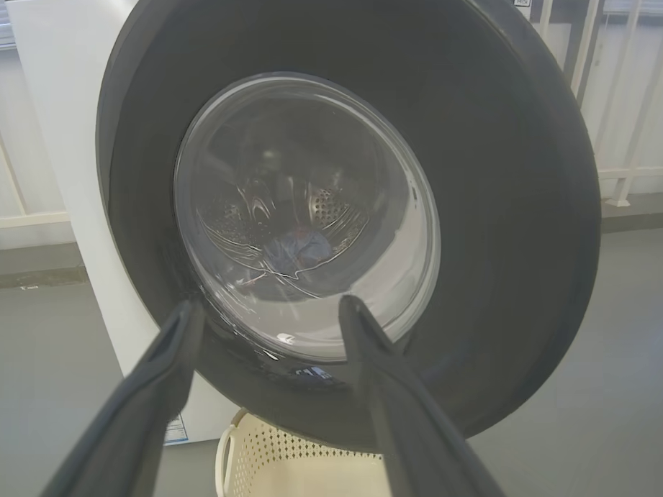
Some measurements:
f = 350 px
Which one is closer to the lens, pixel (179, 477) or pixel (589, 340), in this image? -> pixel (179, 477)
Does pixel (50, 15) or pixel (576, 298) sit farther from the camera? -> pixel (50, 15)
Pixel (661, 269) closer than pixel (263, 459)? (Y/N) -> N
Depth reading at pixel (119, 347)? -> 19.0 inches
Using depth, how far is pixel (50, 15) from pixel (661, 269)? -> 64.3 inches
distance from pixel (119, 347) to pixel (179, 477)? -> 10.0 inches
